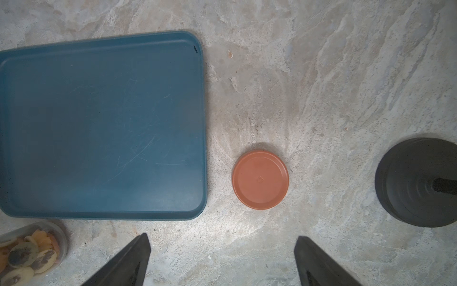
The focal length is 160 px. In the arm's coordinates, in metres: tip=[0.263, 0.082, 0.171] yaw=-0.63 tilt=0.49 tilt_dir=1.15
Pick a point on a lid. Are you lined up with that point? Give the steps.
Lid: pixel (260, 179)
Going straight down, the gripper lands at: (233, 189)
Error right in the picture: about 0.039 m
Error up in the picture: about 0.015 m
Picture right, in the arm's axes = (cos(yaw), sin(yaw)) = (cos(-0.63), sin(-0.63)) = (0.808, -0.589)
Picture up, in the arm's axes = (-sin(yaw), cos(yaw)) = (0.589, 0.808)
Move = error right * picture right + error up * picture up = 0.039 * (0.808, -0.589) + 0.015 * (0.589, 0.808) = (0.040, -0.011) m
Goal = tip + move = (0.263, 0.082) + (0.040, -0.011) = (0.303, 0.071) m
Length of the move = sqrt(0.040^2 + (-0.011)^2) = 0.041 m
Lined up (within 0.02 m)? 0.041 >= 0.02, so no
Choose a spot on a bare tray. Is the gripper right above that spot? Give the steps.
Bare tray: pixel (98, 124)
Going straight down, the gripper lands at: (233, 189)
Error right in the picture: about -0.226 m
Error up in the picture: about 0.095 m
Picture right, in the arm's axes = (cos(yaw), sin(yaw)) = (cos(-0.63), sin(-0.63)) = (0.808, -0.589)
Picture up, in the arm's axes = (-sin(yaw), cos(yaw)) = (0.589, 0.808)
Move = error right * picture right + error up * picture up = -0.226 * (0.808, -0.589) + 0.095 * (0.589, 0.808) = (-0.127, 0.210) m
Goal = tip + move = (0.263, 0.082) + (-0.127, 0.210) = (0.136, 0.292) m
Length of the move = sqrt((-0.127)^2 + 0.210^2) = 0.245 m
Lined up (within 0.02 m)? 0.245 >= 0.02, so no
